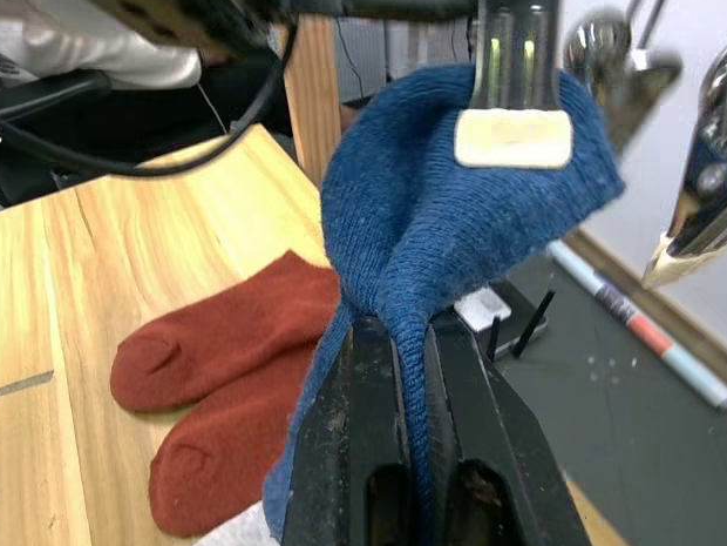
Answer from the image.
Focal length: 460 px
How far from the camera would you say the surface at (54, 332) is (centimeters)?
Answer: 35.6
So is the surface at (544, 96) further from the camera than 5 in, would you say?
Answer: No.
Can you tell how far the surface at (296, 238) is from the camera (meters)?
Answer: 0.408
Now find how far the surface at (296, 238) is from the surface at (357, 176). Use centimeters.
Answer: 31.2
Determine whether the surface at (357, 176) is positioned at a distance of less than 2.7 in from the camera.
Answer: No.
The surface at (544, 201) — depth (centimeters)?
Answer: 9.4
